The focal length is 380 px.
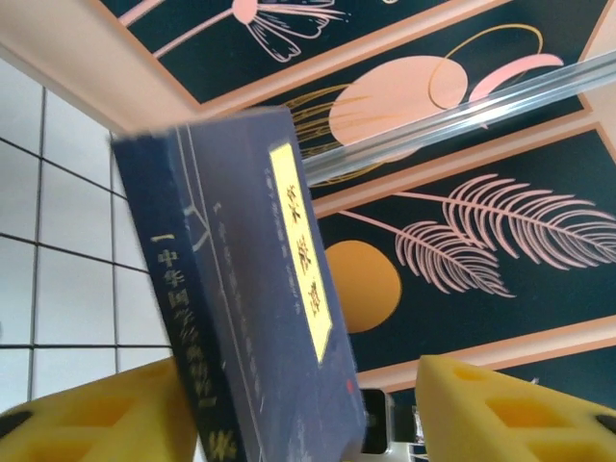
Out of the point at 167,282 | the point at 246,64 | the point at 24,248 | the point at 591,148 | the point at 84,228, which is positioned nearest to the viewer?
the point at 167,282

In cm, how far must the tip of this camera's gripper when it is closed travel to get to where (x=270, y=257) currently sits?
3.2

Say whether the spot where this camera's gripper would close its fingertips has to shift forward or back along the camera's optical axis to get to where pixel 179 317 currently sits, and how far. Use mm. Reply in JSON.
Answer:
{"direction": "back", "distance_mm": 30}

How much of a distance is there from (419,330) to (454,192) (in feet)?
0.880

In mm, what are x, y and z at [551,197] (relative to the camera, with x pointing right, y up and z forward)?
(431, 62, 662)

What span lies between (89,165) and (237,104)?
0.235 meters

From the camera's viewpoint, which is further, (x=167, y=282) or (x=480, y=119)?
(x=480, y=119)

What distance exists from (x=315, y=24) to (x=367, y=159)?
34.0cm

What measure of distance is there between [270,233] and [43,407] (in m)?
0.065

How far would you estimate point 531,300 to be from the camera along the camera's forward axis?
631mm

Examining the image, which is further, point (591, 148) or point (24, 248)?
point (591, 148)

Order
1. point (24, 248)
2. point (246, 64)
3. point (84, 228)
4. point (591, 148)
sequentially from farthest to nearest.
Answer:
1. point (591, 148)
2. point (246, 64)
3. point (84, 228)
4. point (24, 248)

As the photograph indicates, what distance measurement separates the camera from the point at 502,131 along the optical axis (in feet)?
2.362

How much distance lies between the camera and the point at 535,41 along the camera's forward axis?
60.3 centimetres

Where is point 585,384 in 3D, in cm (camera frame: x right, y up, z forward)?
(42.9, -23.2, 57.8)

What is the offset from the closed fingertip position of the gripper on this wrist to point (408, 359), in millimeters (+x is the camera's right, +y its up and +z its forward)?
(179, -188, 574)

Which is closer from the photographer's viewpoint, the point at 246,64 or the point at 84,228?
the point at 84,228

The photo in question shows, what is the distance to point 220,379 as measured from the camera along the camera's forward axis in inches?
2.59

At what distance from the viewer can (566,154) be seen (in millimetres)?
672

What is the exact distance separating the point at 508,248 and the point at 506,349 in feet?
0.563

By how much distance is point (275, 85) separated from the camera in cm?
57.7

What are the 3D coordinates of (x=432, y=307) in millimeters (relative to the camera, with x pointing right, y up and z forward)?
(226, -133, 679)

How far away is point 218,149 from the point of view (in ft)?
0.265

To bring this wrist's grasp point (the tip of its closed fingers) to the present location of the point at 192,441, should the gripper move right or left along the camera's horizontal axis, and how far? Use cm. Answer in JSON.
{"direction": "left", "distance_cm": 2.8}

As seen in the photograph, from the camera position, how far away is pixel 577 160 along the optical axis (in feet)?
2.177

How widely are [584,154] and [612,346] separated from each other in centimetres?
32.4

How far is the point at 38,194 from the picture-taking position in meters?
0.393
